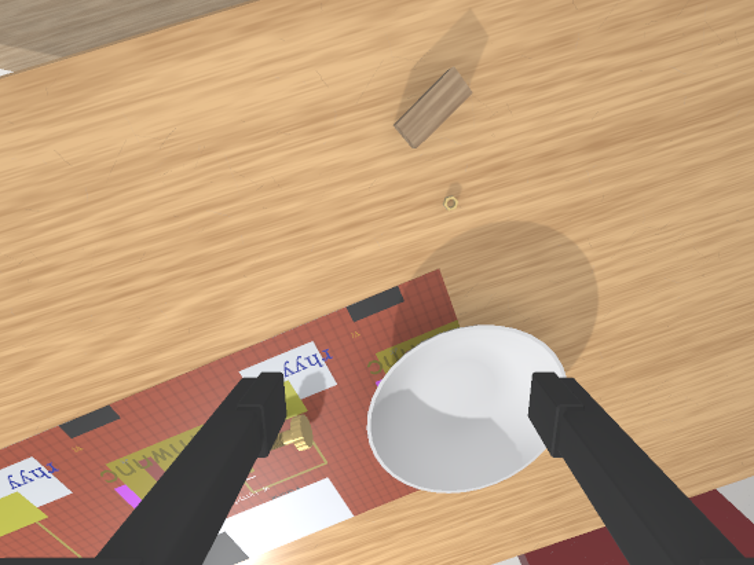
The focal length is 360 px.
Give the horizontal offset in the image from the fingertips to the nut. In inches, please. right by 1.6 inches
Moving forward 10 inches along where it's aimed, does the hand stay short of the nut? Write 1 for yes and 0 for no. 0
What lateral offset do the fingertips have to make up to be aligned with the bolt? In inches, please. left by 3.4 inches
What forward advance puts the fingertips level with the bowl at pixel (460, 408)? In inches, please. 7.9 inches
Give me the side offset to the block, measured from the fingertips. In inches, please. right by 0.8 inches
Exercise: find the lateral displacement from the fingertips to the bowl. In inches, please. right by 2.3 inches
Fingertips to the spot at pixel (396, 318): how far? In inches, please. 7.5 inches
The gripper should point straight at the spot at pixel (260, 57). How far must it move in each in-plane direction? In inches, please. left by 3.4 inches; up by 5.6 inches
